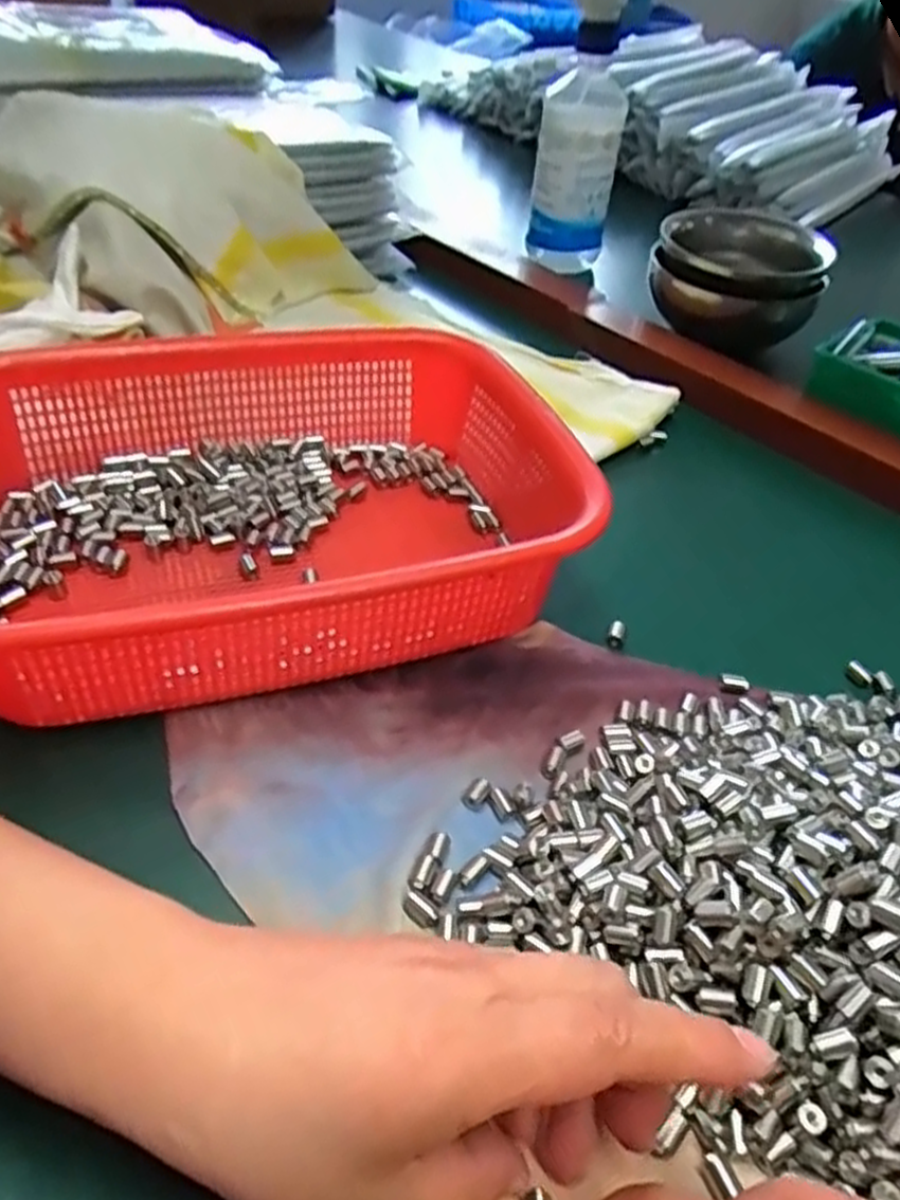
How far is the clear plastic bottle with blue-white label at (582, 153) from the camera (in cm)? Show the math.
Edge pixels: (592, 58), (560, 273)
True size ≈ 18.5 cm
Apparent size = √((592 − 560)² + (273 − 58)²) = 217 px
Focal length ≈ 820 px
Depth = focal length × true size ÷ apparent size = 820 × 18.5 ÷ 217 = 69.9 cm
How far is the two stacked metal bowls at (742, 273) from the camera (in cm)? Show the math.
Edge pixels: (648, 279), (830, 279)
True size ≈ 14.2 cm
Apparent size = 830 − 648 = 182 px
Depth = focal length × true size ÷ apparent size = 820 × 14.2 ÷ 182 = 64.0 cm
